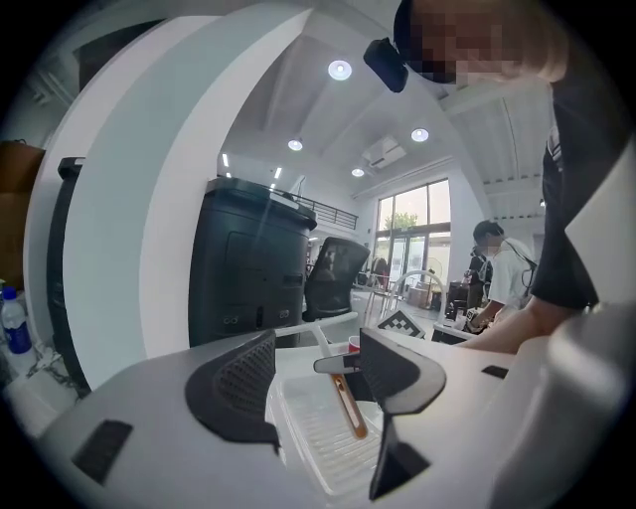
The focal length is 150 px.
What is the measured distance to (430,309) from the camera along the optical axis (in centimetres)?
352.1

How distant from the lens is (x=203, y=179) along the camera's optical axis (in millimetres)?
307

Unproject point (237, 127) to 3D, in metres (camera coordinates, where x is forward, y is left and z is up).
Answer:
(4.050, 2.935, 4.611)

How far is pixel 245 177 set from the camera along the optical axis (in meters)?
6.235

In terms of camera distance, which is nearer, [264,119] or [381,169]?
[264,119]

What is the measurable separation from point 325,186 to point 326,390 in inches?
279.34

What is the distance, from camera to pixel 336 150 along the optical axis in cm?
512.6

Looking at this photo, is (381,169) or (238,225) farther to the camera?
(381,169)

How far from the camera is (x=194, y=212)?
0.310m

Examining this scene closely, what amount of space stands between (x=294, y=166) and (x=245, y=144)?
2.225 m

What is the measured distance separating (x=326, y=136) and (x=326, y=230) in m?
3.746

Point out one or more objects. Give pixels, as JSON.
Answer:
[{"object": "squeegee", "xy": [349, 402]}]

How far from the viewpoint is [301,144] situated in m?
4.764

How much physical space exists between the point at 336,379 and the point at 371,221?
686.8cm

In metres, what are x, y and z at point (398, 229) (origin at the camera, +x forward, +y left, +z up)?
(5.394, -3.152, 1.008)

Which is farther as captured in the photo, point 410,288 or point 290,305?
point 410,288

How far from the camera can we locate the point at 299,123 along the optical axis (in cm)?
417.3

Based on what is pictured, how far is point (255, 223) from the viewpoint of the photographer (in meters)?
0.515
